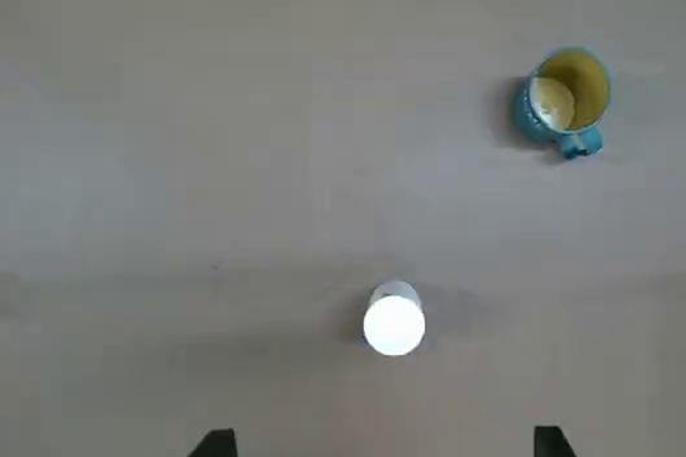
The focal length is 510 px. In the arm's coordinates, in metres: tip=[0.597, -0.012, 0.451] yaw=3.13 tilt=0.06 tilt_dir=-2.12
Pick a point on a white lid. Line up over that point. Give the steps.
White lid: at (394, 319)
Spot straight below the gripper: (399, 277)
Offset right in the picture ≈ -0.005 m
Offset up in the picture ≈ -0.029 m
Picture right, in the arm's axes = (cos(yaw), sin(yaw)) = (cos(3.13), sin(3.13)) = (-1.000, 0.012)
Picture up, in the arm's axes = (-sin(yaw), cos(yaw)) = (-0.012, -1.000)
Move = offset right × picture right + offset up × picture up = -0.005 × (-1.000, 0.012) + (-0.029) × (-0.012, -1.000) = (0.005, 0.029) m
Goal = tip + move = (0.597, -0.012) + (0.005, 0.029) = (0.602, 0.017) m
Distance to move = √(0.005² + 0.029²) = 0.029 m
Lined up before the move (within 0.02 m)? 0.029 ≥ 0.02, so no
